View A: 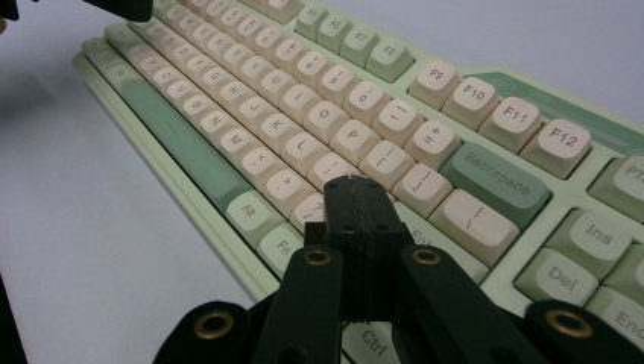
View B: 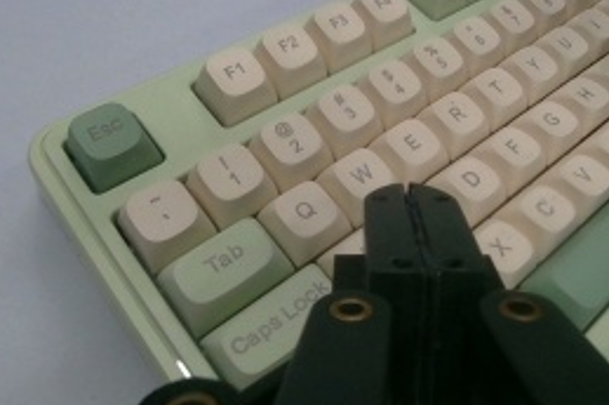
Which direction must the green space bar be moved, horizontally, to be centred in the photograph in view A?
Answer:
Right.
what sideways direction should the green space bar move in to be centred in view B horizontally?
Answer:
Left.
